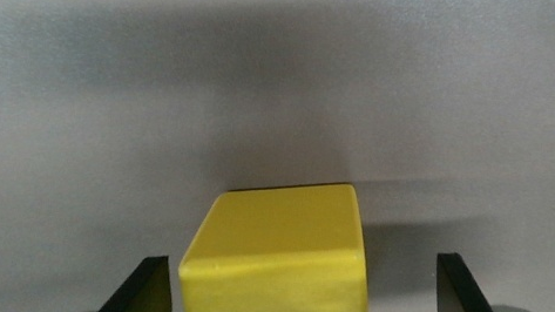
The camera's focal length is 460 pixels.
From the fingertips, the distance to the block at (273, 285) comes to 2 inches.
